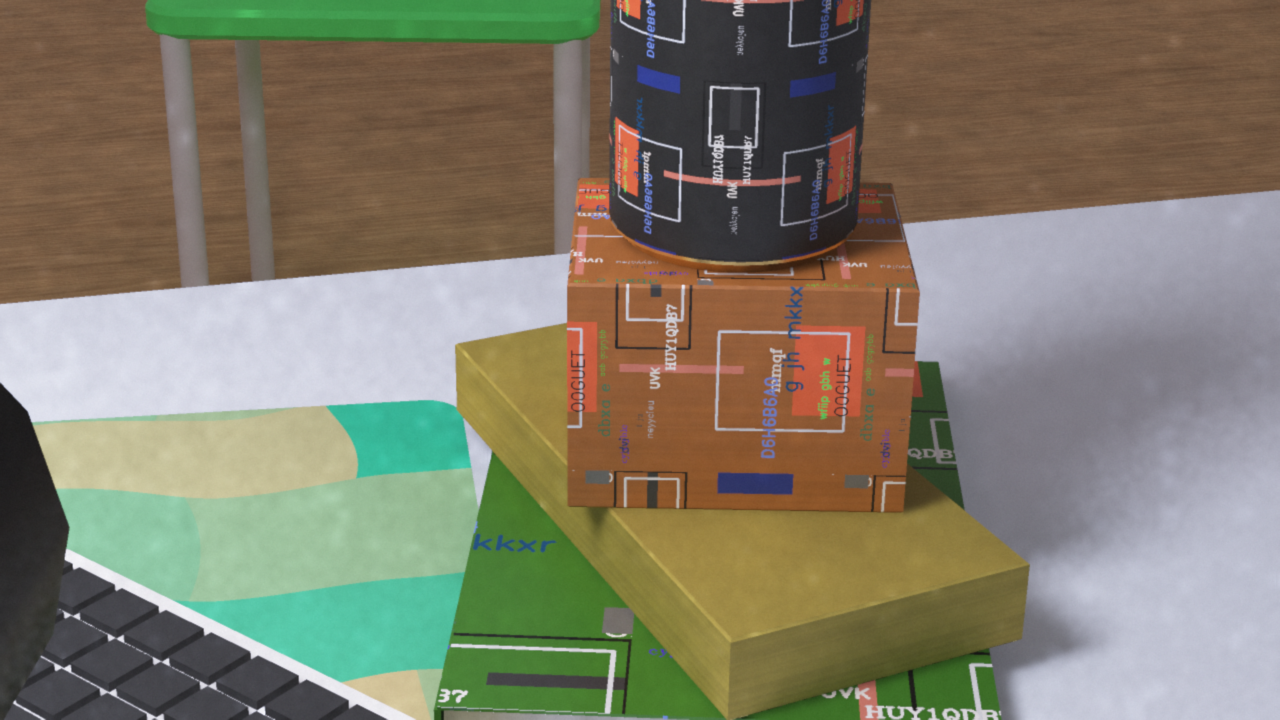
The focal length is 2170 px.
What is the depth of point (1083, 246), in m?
0.923
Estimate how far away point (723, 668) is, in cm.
58.9
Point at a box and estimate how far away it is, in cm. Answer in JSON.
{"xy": [740, 372], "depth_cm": 62.3}
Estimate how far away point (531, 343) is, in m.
0.745
